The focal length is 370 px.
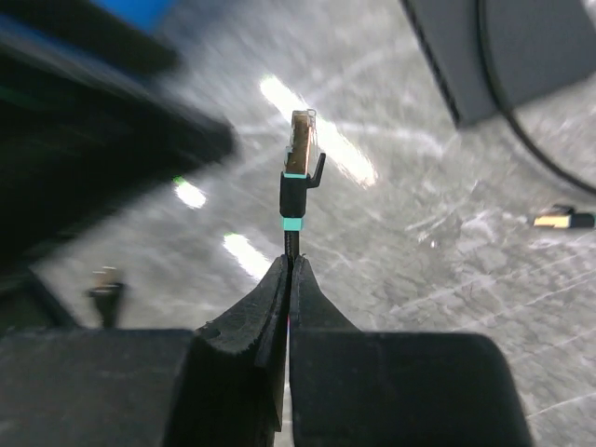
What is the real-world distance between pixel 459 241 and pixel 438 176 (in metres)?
0.05

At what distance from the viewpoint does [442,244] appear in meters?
0.27

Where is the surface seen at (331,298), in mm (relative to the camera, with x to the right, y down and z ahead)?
(21, 59, 283)

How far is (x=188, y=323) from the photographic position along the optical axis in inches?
11.82

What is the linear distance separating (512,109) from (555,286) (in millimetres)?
132

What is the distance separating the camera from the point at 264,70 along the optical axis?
0.30 m

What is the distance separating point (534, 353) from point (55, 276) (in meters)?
0.39

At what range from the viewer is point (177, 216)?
0.997 ft

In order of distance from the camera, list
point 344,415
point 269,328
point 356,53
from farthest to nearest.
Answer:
point 356,53, point 269,328, point 344,415

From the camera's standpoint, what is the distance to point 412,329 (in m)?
0.27

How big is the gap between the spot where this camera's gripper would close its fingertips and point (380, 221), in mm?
146

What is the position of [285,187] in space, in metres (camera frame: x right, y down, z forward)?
(-0.007, -0.012, 0.135)

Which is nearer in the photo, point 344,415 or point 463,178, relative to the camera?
point 344,415

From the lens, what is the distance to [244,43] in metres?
0.30

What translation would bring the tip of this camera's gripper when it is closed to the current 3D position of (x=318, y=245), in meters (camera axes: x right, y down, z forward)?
(0.016, 0.000, 0.137)

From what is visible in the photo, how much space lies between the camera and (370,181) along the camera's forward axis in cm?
28.1

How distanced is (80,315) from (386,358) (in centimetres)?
35.5

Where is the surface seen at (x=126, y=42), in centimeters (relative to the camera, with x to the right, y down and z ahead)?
(-7.4, -7.4, 14.9)

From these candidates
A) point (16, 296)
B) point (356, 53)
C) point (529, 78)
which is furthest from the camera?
point (16, 296)

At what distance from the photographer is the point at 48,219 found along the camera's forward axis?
91 mm

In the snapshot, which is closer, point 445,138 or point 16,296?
point 445,138

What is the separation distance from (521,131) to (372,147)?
0.331ft

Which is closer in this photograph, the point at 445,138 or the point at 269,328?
the point at 269,328

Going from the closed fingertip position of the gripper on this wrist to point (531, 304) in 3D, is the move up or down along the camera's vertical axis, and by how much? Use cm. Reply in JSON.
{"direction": "down", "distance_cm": 4.2}

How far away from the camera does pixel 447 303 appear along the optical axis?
0.888 feet

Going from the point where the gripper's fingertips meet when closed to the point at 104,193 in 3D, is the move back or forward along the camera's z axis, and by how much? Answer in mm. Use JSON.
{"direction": "back", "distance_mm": 54}
